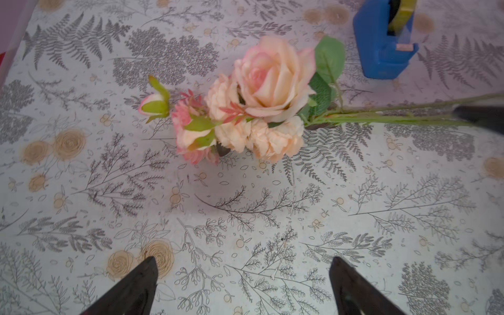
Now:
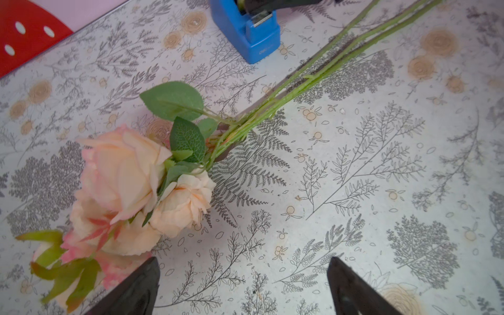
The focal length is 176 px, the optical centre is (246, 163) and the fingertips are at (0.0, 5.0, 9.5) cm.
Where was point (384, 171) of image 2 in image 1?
[426, 221]
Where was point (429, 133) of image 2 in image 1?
[474, 218]
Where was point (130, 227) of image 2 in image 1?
[244, 125]
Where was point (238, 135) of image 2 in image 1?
[337, 119]
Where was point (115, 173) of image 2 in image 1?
[275, 80]
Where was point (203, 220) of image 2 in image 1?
[269, 163]
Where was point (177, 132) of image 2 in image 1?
[311, 83]
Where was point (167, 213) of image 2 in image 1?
[276, 133]
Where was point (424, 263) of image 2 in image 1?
[420, 303]
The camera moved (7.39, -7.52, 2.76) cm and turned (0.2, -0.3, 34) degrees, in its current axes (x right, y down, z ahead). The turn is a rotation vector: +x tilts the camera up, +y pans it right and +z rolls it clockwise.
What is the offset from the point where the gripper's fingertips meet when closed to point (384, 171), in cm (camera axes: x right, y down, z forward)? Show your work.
In image 1: (426, 221)
Lens distortion: small
With the camera's turn undone = (426, 221) rotated by (-0.2, 0.3, -34) degrees = (430, 110)
Disparity in y = 110 - 171 = -61 px
Pixels from centre = 110 - 163 = -53 px
Depth = (focal length * move down - pixels from centre * move ahead) / disparity = (176 * (-7.52) - (-53) * 2.76) / (-61) = (-1323.52 - (-146.28)) / (-61) = -1177.24 / (-61) = 19.3 cm
Right of the camera ~ 15.3 cm
Down from the camera ~ 0.8 cm
From the fingertips = (right, down, depth) - fingertips = (15.3, 0.8, 19.3) - (0.0, 5.0, 9.5) = (15.3, -4.2, 9.8) cm
Between the fingers? no
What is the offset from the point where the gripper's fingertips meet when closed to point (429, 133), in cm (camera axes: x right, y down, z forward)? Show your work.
In image 1: (474, 218)
Lens distortion: small, but non-square pixels can throw off triangulation
Depth ~ 18.8 cm
Right of the camera ~ 19.6 cm
Down from the camera ~ -3.0 cm
From the fingertips = (right, down, depth) - fingertips = (19.6, -3.0, 18.8) - (0.0, 5.0, 9.5) = (19.6, -8.0, 9.3) cm
Between the fingers? no
